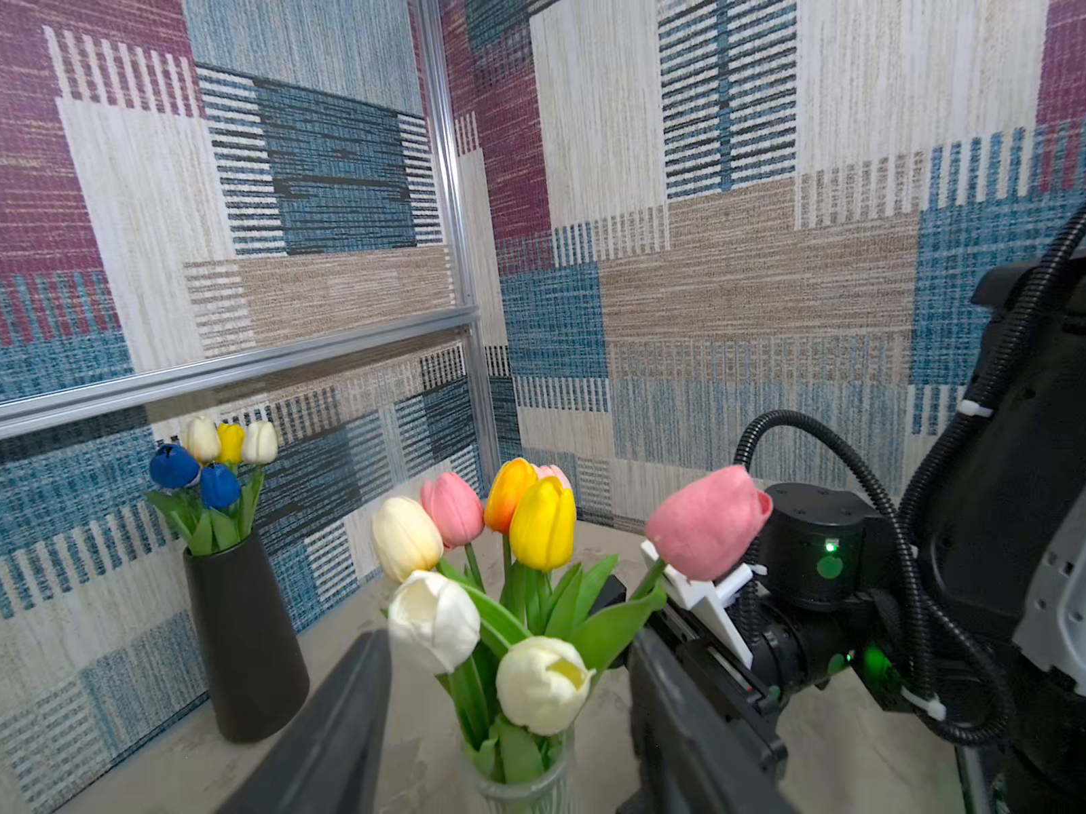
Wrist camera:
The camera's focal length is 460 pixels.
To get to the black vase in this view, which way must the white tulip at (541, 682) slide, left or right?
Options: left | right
left
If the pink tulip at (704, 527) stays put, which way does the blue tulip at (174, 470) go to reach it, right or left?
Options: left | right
right
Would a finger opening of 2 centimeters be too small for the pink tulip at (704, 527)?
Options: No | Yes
Yes
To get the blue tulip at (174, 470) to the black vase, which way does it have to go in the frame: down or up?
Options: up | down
down
